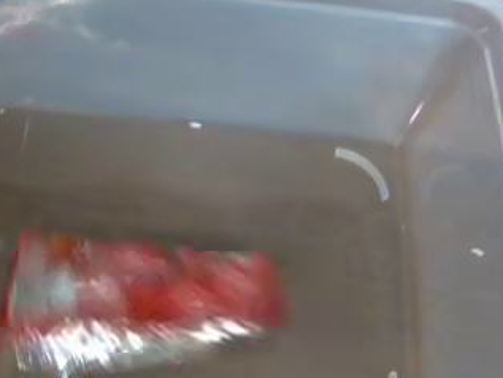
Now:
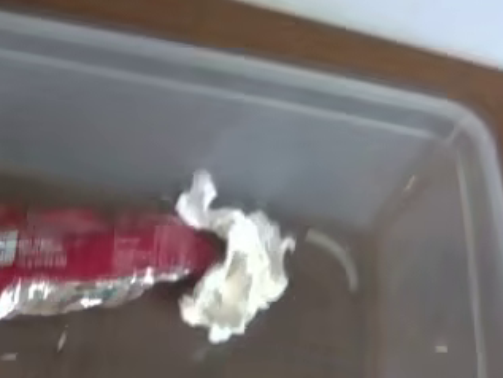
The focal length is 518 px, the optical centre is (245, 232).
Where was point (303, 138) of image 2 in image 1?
[328, 44]
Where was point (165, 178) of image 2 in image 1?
[193, 104]
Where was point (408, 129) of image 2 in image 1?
[433, 20]
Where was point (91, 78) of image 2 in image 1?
out of view
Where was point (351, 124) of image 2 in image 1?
[375, 22]
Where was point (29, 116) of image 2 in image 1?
[58, 47]
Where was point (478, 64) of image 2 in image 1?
out of view
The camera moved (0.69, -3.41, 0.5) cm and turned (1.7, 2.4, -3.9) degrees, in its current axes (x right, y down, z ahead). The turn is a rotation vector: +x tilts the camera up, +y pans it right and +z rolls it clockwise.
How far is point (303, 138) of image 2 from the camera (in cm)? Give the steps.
Match in image 1: (328, 44)
Lens distortion: small
With the camera's turn undone = (328, 44) rotated by (-1.7, -2.4, 3.9) degrees = (317, 68)
Parallax in y = 68 - 138 = -70 px
Pixels from centre = 68 - 232 = -164 px
Depth = (focal length * move down - pixels from centre * move ahead) / parallax = (518 * (-3.41) - (-164) * 0.5) / (-70) = (-1766.38 - (-82)) / (-70) = -1684.38 / (-70) = 24.1 cm
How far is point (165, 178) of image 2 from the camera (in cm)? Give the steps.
Match in image 1: (193, 104)
Lens distortion: small
With the camera's turn undone = (193, 104) rotated by (-1.7, -2.4, 3.9) degrees = (180, 116)
Parallax in y = 116 - 178 = -62 px
Pixels from centre = 116 - 232 = -116 px
Depth = (focal length * move down - pixels from centre * move ahead) / parallax = (518 * (-3.41) - (-116) * 0.5) / (-62) = (-1766.38 - (-58)) / (-62) = -1708.38 / (-62) = 27.6 cm
